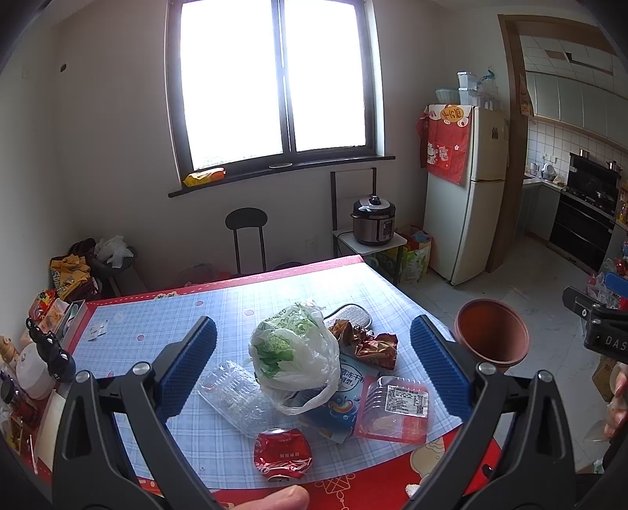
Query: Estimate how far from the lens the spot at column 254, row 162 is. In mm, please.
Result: 1460 millimeters or so.
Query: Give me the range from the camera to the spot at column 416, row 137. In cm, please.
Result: Maybe 164.3 centimeters.
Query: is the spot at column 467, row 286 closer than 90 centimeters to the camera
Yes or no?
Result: No.
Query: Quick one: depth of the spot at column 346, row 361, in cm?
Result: 42.7 centimeters from the camera.
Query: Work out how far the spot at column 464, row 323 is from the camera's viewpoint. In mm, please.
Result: Looks like 608 millimeters.
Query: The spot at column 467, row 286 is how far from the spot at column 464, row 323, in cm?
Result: Around 132.8 centimeters.
